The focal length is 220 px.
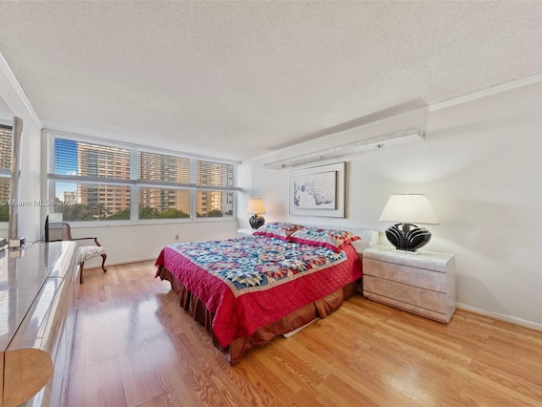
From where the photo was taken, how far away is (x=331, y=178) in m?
3.65

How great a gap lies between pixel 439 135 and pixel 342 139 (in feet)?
4.11

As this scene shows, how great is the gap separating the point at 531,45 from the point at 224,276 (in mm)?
2999

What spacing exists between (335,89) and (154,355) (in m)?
2.91

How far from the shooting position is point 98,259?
12.2 feet

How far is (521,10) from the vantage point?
1476mm

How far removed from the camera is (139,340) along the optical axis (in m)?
1.82

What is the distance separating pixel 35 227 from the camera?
291cm

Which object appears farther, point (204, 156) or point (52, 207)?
point (204, 156)

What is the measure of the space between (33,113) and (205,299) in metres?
3.31

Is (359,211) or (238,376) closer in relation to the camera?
(238,376)

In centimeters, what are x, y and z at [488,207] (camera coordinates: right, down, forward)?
(223, 5, 241)

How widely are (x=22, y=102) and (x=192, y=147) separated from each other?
8.10 ft

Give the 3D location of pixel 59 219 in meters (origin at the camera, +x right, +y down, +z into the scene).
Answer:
(-2.72, 0.20, 2.66)

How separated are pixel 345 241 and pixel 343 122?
1.67 metres

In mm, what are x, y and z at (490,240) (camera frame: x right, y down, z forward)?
(2251, 380, 2400)

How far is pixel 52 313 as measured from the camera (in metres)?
0.69

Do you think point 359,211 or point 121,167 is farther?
point 121,167

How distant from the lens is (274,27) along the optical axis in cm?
150

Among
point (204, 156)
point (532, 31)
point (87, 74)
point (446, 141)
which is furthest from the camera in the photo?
point (204, 156)

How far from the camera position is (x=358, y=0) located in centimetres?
134

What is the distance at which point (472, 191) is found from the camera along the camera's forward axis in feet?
8.16

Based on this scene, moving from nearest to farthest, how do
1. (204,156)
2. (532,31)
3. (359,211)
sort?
(532,31) < (359,211) < (204,156)
